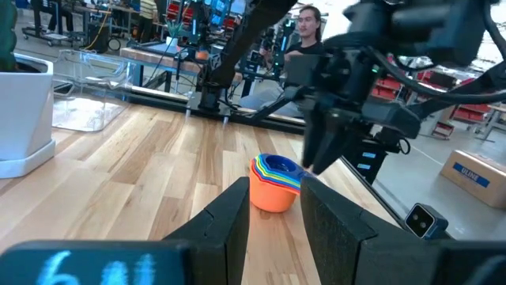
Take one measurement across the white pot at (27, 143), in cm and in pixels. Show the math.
Real size ≈ 16.8 cm
Edges: (27, 56), (27, 172)
Size in the image = 172 - 56 = 116 px
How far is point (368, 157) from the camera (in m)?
0.85
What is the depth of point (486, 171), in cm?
299.6
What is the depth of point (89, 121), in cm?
53.3
